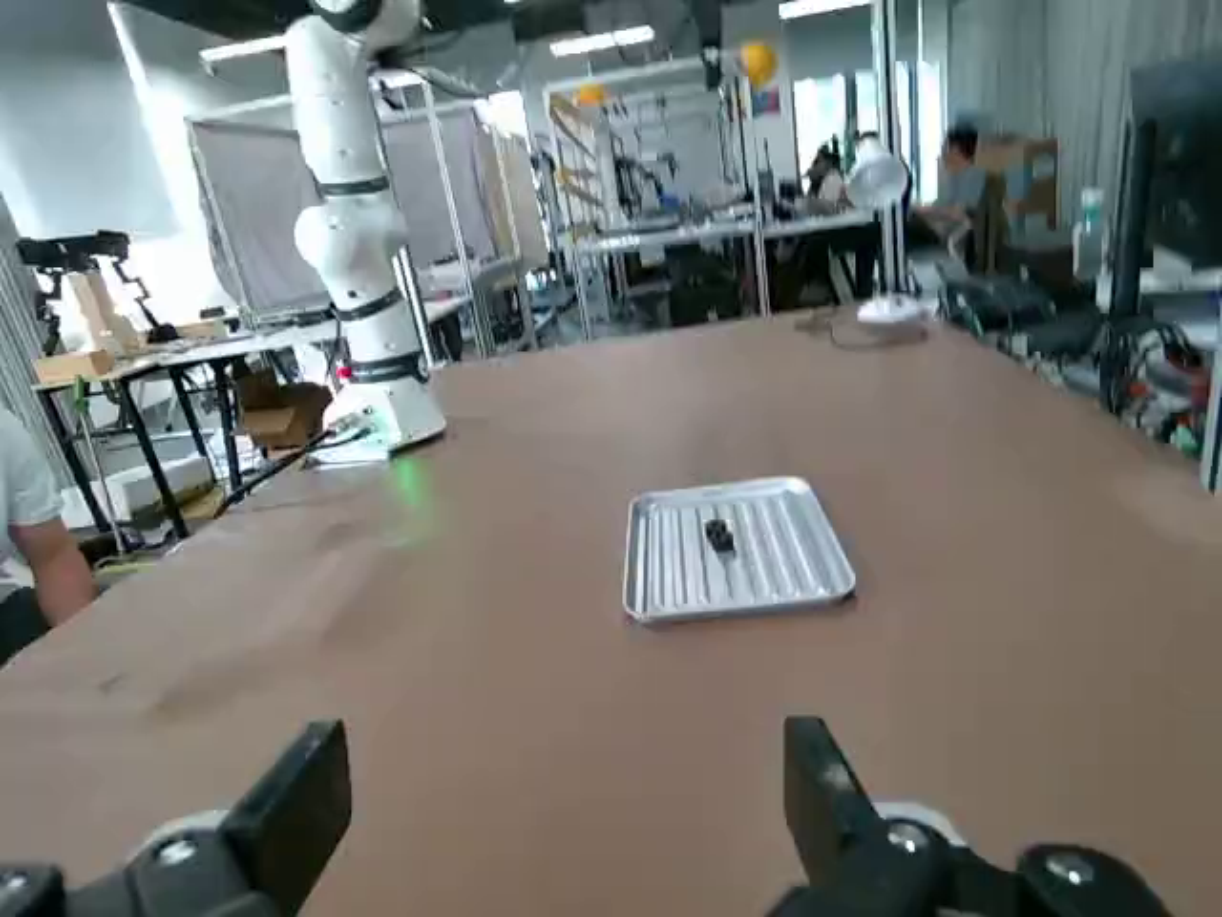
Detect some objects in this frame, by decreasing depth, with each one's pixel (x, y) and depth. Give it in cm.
- brown cardboard box: [92, 365], 290.3 cm
- white desk lamp: [877, 180], 141.2 cm
- black computer monitor: [1171, 197], 121.4 cm
- small black object: [718, 533], 73.5 cm
- silver metal tray: [757, 547], 71.6 cm

